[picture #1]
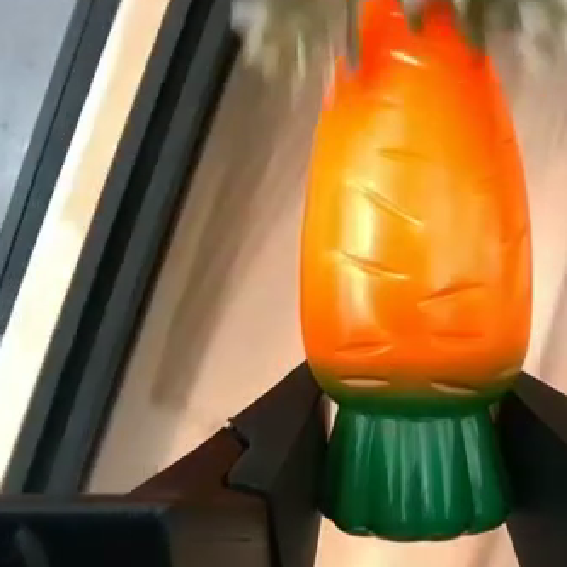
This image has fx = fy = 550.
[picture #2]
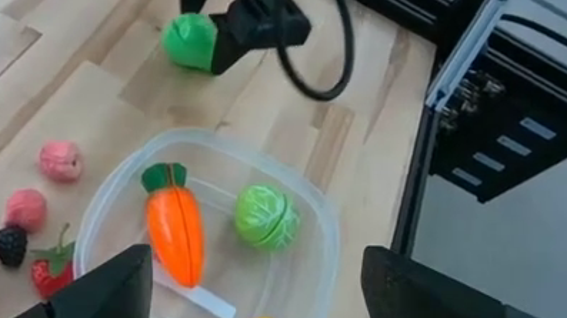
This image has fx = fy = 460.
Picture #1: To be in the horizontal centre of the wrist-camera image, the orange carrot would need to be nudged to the left.
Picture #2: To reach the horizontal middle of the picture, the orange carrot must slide right.
